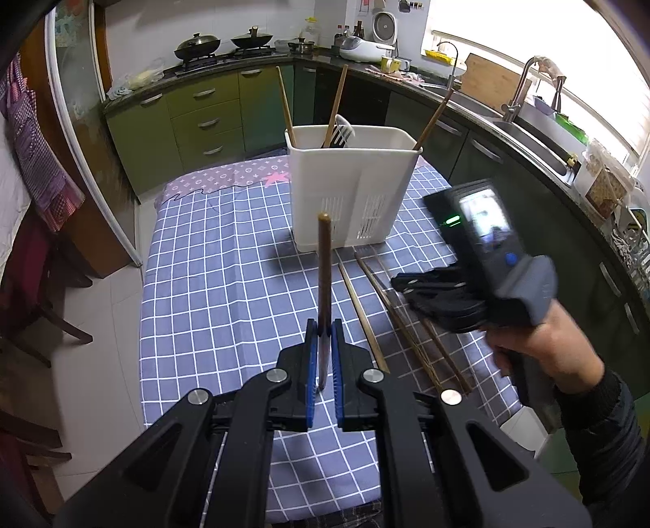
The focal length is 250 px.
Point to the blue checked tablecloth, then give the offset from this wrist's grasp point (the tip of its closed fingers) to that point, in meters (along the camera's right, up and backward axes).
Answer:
(228, 276), offset (-0.124, 0.021, -0.181)

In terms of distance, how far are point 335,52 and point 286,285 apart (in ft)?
6.17

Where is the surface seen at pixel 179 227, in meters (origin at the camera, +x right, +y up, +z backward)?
(-0.235, 0.063, -0.361)

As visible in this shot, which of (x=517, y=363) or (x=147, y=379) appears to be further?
(x=147, y=379)

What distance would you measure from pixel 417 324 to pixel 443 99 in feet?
3.02

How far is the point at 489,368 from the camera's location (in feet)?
0.82

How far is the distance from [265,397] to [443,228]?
153 mm

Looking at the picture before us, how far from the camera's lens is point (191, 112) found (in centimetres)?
118.9

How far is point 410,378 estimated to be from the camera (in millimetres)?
247

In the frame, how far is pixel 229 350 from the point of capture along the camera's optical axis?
255mm

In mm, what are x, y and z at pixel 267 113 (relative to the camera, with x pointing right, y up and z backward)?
(-390, 1086, -1506)

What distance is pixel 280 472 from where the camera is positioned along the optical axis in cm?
18.1

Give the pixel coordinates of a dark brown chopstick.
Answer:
[324,268]

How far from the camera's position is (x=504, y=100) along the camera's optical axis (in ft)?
2.56

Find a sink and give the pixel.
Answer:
(535, 144)

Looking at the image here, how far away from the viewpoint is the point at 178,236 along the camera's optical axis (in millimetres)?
349

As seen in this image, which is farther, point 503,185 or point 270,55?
point 270,55

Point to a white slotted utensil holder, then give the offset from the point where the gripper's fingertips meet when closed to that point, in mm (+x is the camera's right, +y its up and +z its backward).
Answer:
(352, 185), offset (32, 122, -128)

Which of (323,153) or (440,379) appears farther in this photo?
(440,379)

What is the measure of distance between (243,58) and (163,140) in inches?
30.15

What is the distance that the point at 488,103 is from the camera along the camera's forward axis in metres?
0.86

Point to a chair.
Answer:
(29, 293)
